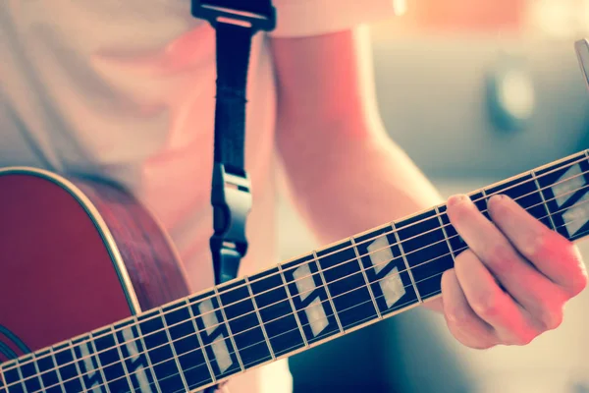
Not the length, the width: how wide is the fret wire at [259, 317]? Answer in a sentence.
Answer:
The width of the fret wire at [259, 317] is 0.002 meters.
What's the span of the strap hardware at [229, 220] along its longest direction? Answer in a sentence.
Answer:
At full length, the strap hardware at [229, 220] measures close to 0.073 meters.
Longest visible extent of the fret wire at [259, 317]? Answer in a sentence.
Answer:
Judging from the image, the fret wire at [259, 317] is about 0.048 meters long.
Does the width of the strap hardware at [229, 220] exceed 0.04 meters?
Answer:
Nope
